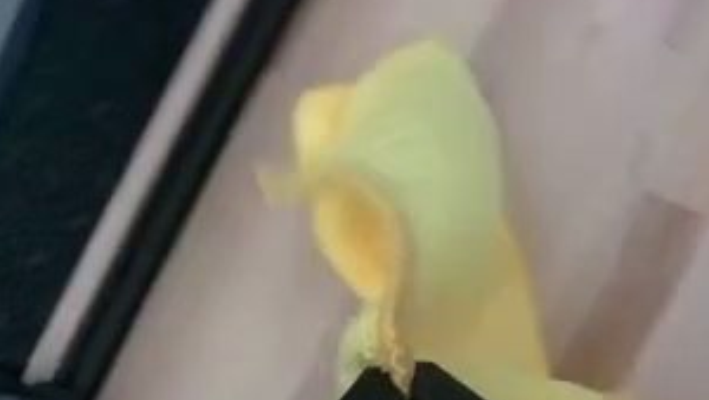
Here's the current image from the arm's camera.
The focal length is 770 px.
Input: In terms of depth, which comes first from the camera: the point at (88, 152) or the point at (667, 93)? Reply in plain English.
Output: Depth-wise, of the point at (88, 152) and the point at (667, 93), the nearer is the point at (667, 93).
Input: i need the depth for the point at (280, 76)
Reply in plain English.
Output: Seen from the camera, the point at (280, 76) lies at a depth of 40.2 centimeters.
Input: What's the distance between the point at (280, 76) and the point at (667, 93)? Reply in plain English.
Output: In the real scene, the point at (280, 76) and the point at (667, 93) are separated by 18.7 centimeters, point to point.
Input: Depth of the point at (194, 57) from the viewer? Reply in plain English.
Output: The point at (194, 57) is at a depth of 40.6 centimeters.
